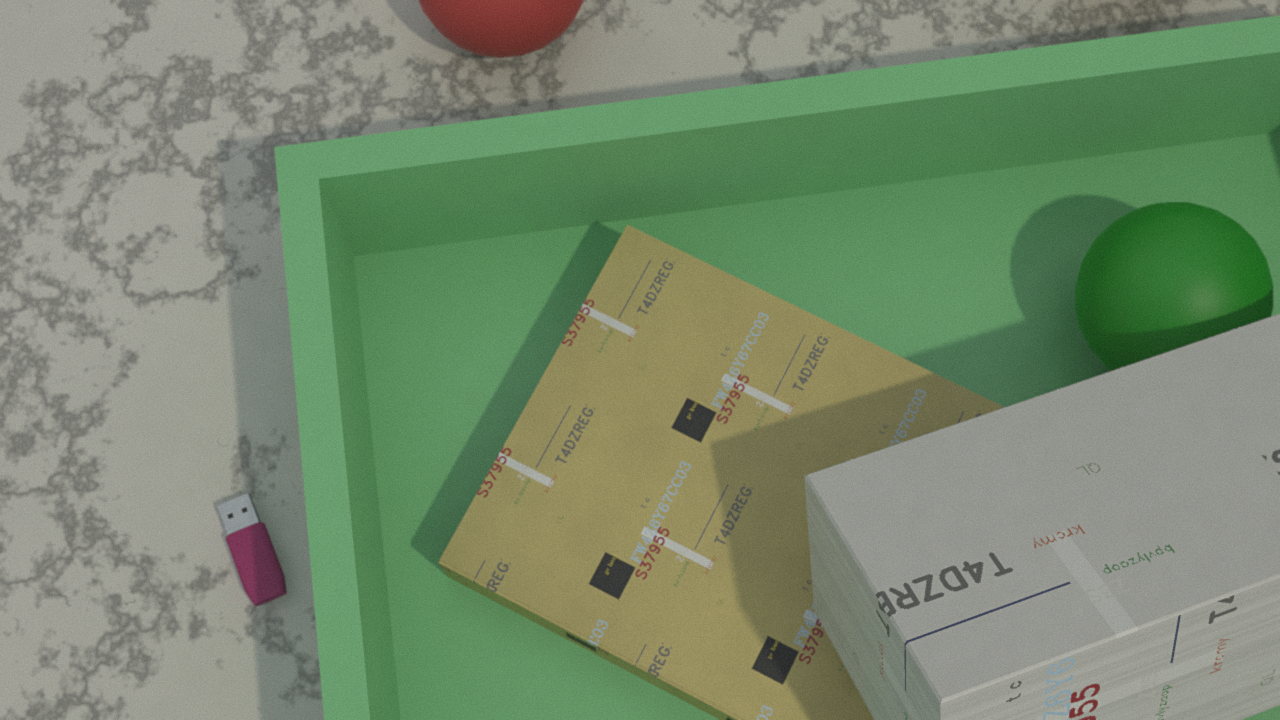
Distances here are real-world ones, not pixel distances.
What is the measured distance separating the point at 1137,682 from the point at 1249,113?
25.1 centimetres

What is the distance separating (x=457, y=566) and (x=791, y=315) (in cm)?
14.6

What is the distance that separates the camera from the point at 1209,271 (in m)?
0.537

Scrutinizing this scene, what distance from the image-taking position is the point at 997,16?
2.110 feet

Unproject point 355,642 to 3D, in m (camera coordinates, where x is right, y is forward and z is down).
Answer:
(-0.087, 0.494, 0.086)

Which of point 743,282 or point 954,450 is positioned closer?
point 954,450

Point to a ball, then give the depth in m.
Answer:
[1169, 282], 0.539 m

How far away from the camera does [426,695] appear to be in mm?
560

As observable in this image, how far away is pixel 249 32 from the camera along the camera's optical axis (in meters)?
0.639

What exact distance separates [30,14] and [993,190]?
0.385m

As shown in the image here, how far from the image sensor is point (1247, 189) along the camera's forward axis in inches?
24.34

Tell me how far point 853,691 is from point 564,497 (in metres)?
0.116

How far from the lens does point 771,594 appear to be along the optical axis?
54.3 cm

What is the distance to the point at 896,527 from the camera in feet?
1.559

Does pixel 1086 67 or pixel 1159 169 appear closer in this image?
pixel 1086 67

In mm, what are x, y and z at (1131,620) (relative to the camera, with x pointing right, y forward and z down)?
(134, 441, 71)

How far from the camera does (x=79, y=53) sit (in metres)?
0.636
